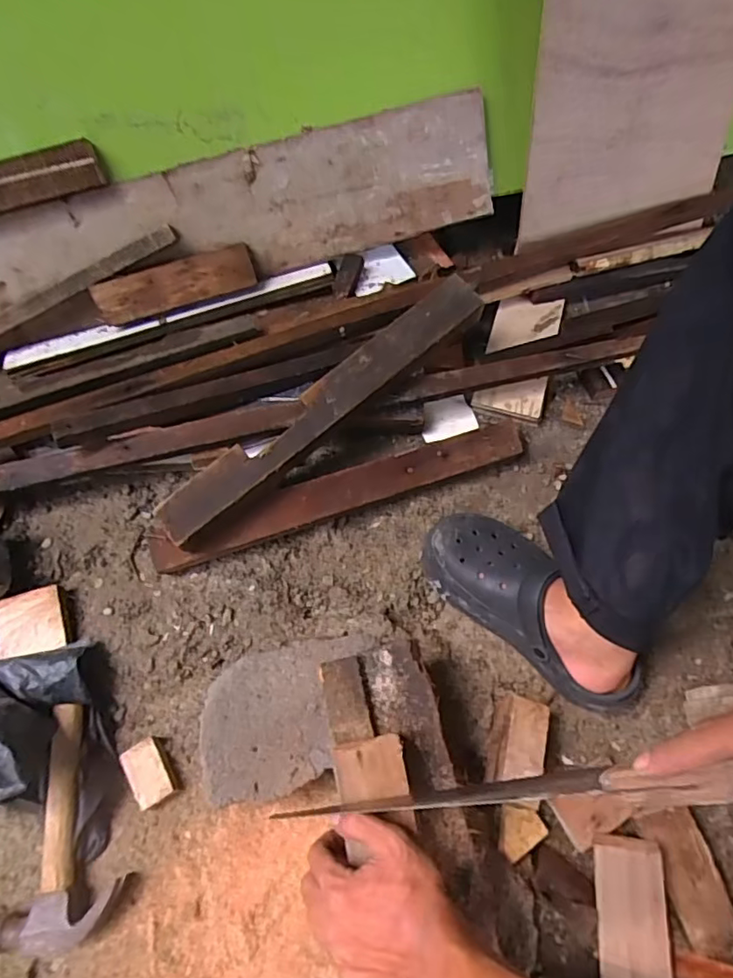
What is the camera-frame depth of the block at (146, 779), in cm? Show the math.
Edges: (136, 743), (161, 804)
Actual size across the line of sight ≈ 6.9 cm
Apparent size = √((161 − 136)² + (804 − 743)²) = 66 px
Focal length ≈ 560 px
Depth = focal length × actual size / apparent size = 560 × 6.9 / 66 = 58.5 cm
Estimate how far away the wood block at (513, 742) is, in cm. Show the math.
Edges: (512, 692), (501, 781)
Actual size across the line of sight ≈ 9.3 cm
Apparent size = √((512 − 501)² + (781 − 692)²) = 90 px
Depth = focal length × actual size / apparent size = 560 × 9.3 / 90 = 57.9 cm
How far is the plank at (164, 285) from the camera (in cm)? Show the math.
Edges: (97, 309), (254, 261)
Actual size across the line of sight ≈ 24.1 cm
Apparent size = √((254 − 97)² + (309 − 261)²) = 164 px
Depth = focal length × actual size / apparent size = 560 × 24.1 / 164 = 82.3 cm
